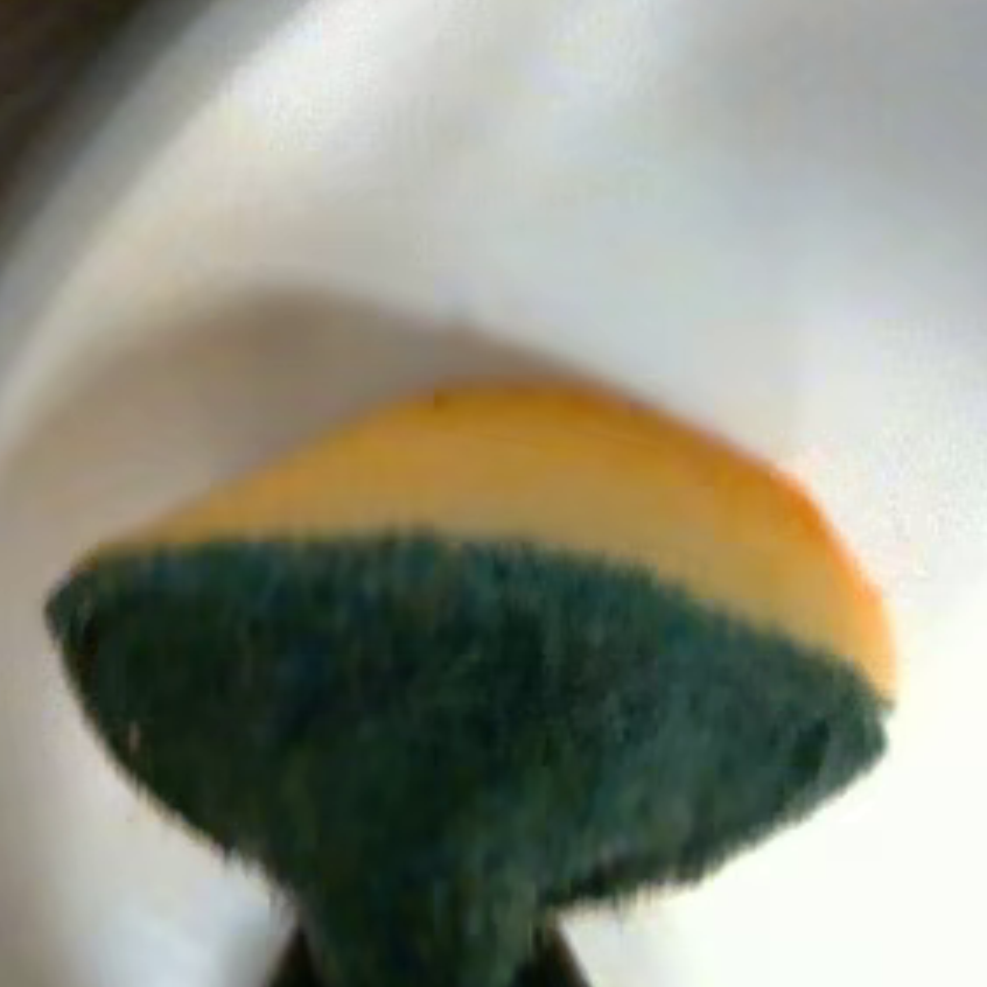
Grasp planning: width of the sponge?
I'd say 4.7 cm.
